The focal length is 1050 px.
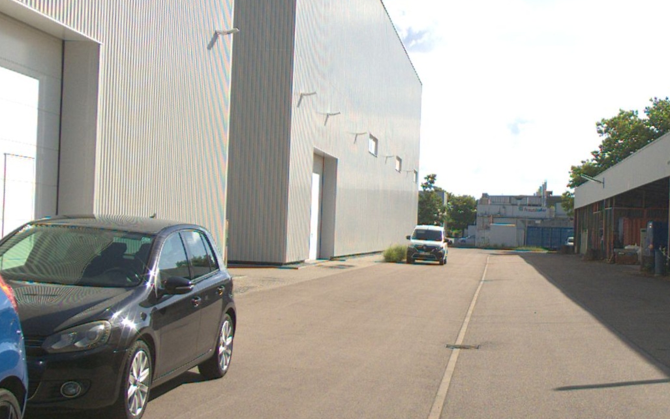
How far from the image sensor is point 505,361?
1319 centimetres

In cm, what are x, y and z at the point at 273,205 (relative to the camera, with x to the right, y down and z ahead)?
(-214, -11, 3713)

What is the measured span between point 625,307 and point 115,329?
1612 cm

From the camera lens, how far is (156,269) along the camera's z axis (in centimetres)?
867

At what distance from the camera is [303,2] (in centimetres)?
3818

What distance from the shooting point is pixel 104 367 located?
760cm

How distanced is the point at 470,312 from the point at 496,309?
3.17 ft

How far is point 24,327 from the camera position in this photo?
239 inches

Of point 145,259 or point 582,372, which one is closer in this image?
point 145,259

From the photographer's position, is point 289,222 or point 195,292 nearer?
point 195,292

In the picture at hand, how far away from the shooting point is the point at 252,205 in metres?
37.3

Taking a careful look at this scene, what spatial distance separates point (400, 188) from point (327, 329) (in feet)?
206

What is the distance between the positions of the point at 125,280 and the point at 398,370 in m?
3.37

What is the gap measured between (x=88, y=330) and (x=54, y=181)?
40.0 ft

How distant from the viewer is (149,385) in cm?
813

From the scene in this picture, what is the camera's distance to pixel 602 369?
1197 cm

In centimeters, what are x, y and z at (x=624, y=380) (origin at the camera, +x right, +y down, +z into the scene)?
(306, 173, 1097)

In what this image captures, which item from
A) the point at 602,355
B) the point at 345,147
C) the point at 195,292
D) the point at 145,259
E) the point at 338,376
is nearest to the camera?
the point at 195,292

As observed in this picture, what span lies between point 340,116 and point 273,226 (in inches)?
465

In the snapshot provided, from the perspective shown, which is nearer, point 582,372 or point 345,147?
point 582,372

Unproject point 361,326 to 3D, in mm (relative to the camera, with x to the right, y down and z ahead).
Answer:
(431, 1813, 17072)

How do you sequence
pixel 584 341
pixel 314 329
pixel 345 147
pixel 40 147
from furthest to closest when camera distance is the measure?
pixel 345 147, pixel 40 147, pixel 314 329, pixel 584 341

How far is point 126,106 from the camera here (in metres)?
20.7
